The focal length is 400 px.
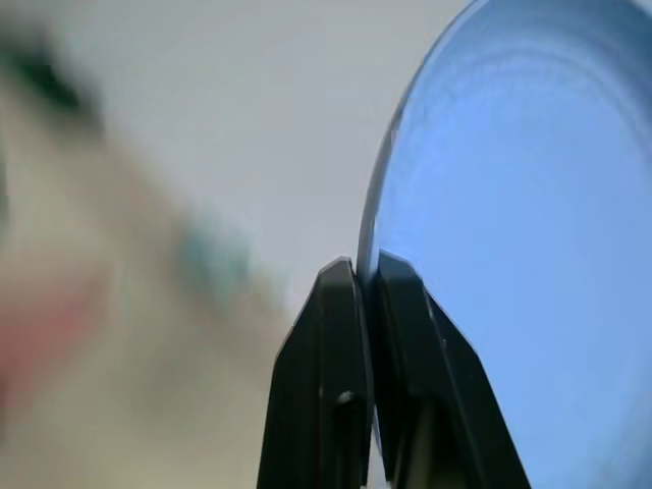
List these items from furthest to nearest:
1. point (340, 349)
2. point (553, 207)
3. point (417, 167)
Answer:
point (553, 207) → point (417, 167) → point (340, 349)

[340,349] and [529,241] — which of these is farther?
[529,241]

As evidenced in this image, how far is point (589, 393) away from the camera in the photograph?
151 millimetres

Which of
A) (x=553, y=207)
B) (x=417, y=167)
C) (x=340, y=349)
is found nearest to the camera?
(x=340, y=349)

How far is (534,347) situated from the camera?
138 mm

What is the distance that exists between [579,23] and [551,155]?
0.158ft

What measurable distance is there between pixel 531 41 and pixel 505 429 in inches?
5.23

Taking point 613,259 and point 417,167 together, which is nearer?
point 417,167

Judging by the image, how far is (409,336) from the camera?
0.067 m

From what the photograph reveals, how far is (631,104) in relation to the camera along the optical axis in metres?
0.165

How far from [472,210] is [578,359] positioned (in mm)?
75

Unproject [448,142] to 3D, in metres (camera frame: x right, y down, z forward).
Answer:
(0.039, -0.031, 0.123)

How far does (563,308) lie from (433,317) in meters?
0.103

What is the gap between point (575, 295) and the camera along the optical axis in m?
0.150

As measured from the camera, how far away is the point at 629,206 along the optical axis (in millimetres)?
168

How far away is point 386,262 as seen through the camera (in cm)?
8.4

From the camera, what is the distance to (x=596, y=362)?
6.01 inches

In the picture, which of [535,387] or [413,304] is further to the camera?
[535,387]

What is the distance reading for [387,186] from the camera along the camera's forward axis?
0.306ft

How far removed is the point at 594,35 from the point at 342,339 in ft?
0.526

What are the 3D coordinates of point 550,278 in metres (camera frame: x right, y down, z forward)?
(0.083, 0.012, 0.144)

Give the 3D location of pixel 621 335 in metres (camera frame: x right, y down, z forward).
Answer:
(0.120, 0.036, 0.158)

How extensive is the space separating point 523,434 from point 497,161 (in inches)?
3.58
